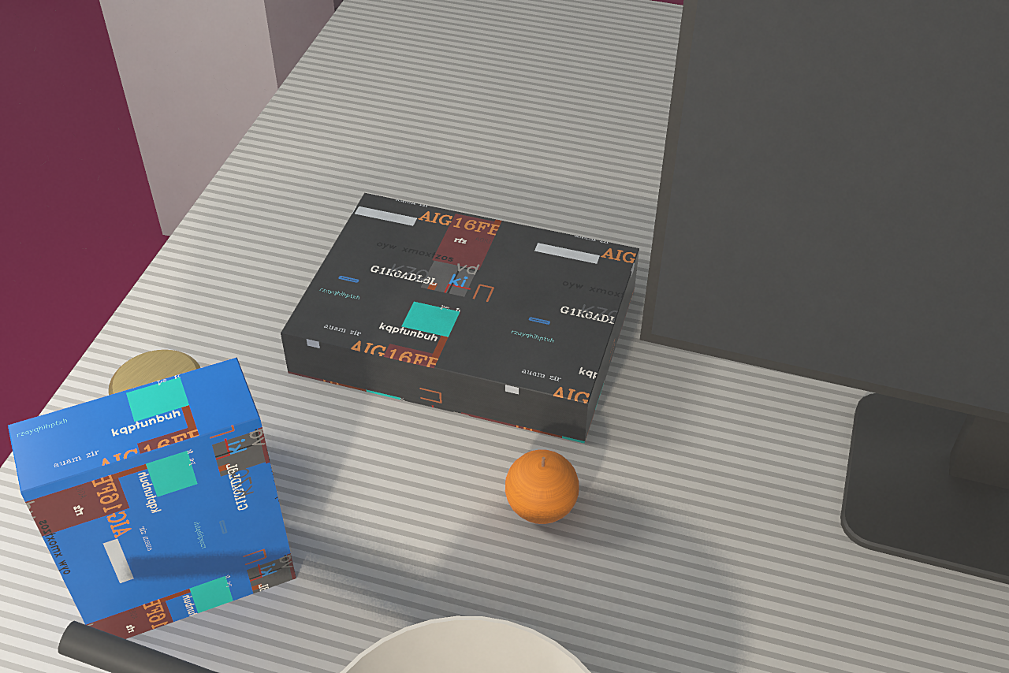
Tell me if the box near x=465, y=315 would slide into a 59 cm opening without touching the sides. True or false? true
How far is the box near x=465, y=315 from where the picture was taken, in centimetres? 106.7
